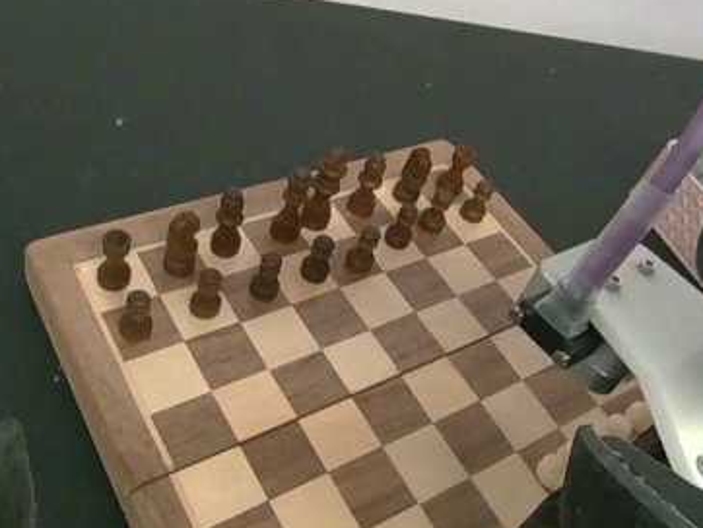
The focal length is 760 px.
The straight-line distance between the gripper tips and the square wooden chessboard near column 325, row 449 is 26 cm.
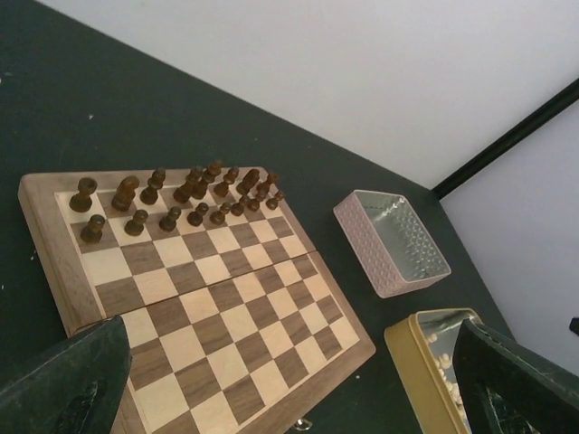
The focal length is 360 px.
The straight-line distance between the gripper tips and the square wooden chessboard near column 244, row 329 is 25 cm.
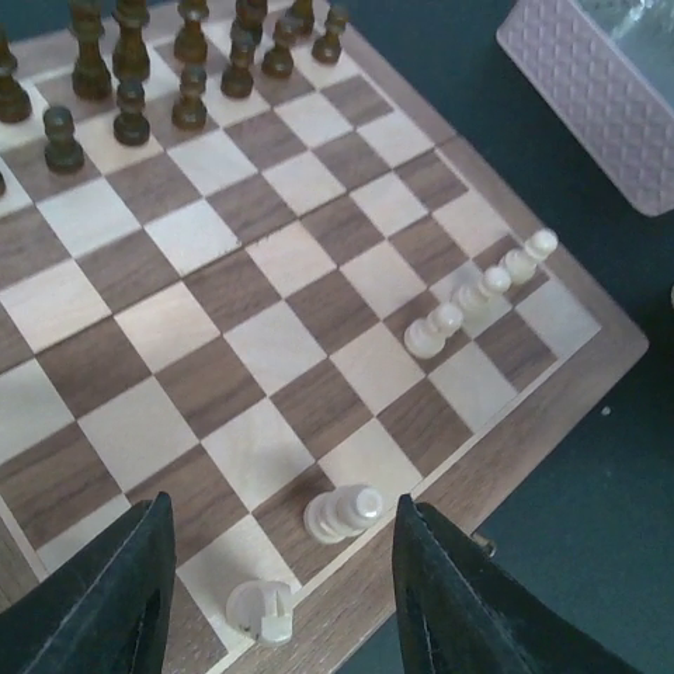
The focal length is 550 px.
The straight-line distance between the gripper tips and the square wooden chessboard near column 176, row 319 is 13 cm.
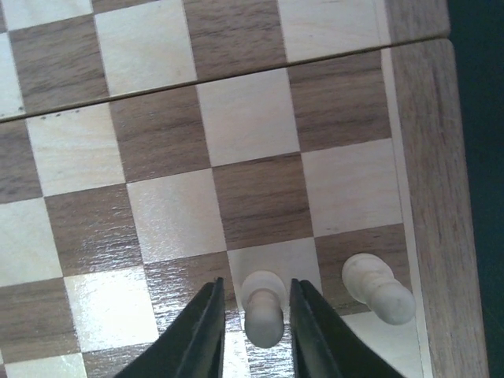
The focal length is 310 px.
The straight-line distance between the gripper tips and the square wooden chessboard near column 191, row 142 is 6 cm.
